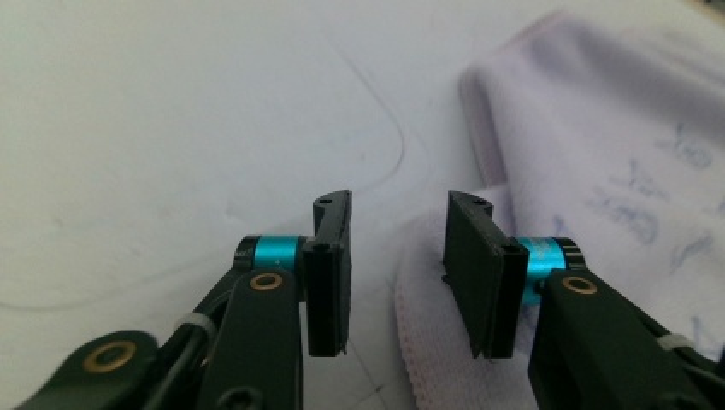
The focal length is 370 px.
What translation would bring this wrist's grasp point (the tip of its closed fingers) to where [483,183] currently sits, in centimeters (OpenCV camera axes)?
(3.7, -1.6, 3.0)

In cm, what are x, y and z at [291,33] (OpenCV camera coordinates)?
(-3.5, -8.3, 17.9)

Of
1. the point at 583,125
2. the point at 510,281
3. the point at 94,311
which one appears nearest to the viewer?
the point at 510,281

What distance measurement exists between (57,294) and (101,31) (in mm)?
116

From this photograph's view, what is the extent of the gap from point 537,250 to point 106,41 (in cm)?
17.7

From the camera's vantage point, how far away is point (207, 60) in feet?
0.514

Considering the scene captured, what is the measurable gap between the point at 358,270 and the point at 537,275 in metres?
0.056

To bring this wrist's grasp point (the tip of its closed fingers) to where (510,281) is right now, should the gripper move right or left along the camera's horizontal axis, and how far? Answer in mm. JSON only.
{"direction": "right", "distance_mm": 19}

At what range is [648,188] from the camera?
6.41 inches

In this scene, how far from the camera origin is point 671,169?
17.4 cm

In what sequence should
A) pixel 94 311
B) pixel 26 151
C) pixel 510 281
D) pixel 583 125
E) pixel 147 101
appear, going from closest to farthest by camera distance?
pixel 510 281
pixel 94 311
pixel 26 151
pixel 147 101
pixel 583 125

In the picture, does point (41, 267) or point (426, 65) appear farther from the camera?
point (426, 65)

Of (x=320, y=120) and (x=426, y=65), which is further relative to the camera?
(x=426, y=65)

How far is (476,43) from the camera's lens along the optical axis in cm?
20.8

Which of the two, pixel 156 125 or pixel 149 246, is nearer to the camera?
pixel 149 246

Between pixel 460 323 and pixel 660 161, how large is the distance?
151mm

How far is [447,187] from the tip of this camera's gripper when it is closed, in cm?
4.1

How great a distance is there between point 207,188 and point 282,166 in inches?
1.05

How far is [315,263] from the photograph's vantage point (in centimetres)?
7.2

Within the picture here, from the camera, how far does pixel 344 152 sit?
14.4 cm

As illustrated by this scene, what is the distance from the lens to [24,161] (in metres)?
0.115

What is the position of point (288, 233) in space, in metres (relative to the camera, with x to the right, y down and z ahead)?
(-0.024, 0.009, 0.120)

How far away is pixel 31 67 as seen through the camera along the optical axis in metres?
0.136

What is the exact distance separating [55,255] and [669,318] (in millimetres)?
181

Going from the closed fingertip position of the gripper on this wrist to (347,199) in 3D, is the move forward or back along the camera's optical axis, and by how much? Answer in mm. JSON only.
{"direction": "back", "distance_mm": 19}

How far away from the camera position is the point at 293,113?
0.150m

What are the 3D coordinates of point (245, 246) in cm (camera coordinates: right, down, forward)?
(-2.5, 0.9, 8.0)
